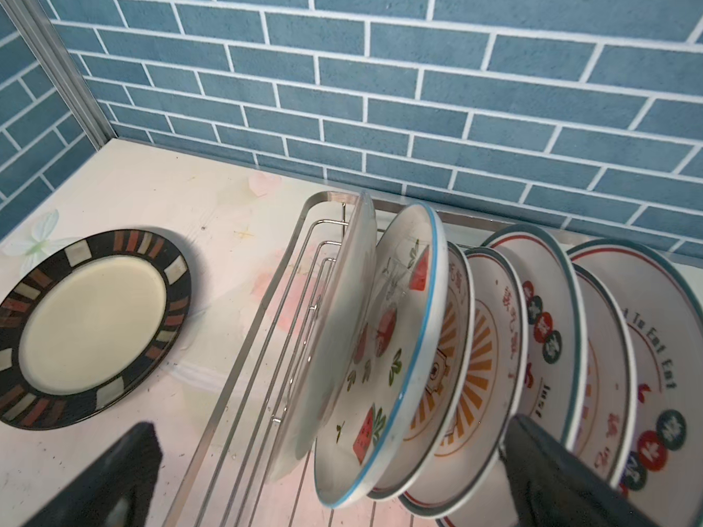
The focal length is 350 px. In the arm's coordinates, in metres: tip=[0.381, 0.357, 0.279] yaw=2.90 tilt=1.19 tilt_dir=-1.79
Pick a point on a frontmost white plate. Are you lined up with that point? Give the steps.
Frontmost white plate: pixel (402, 253)
Spot straight below the gripper: (338, 501)
Offset right in the image ≈ 0.058 m
Offset up in the image ≈ 0.152 m
Image right, in the arm's axes = (cos(yaw), sin(yaw)) = (cos(2.90), sin(2.90)) = (-0.971, 0.239)
Image up, in the arm's axes = (-sin(yaw), cos(yaw)) = (-0.239, -0.971)
Move = offset right × image right + offset up × image up = 0.058 × (-0.971, 0.239) + 0.152 × (-0.239, -0.971) = (-0.093, -0.134) m
Goal = tip + move = (0.381, 0.357) + (-0.093, -0.134) = (0.288, 0.223) m
Length of the move = √((-0.093)² + (-0.134)²) = 0.163 m
Lined up (within 0.02 m)? 0.163 ≥ 0.02, so no
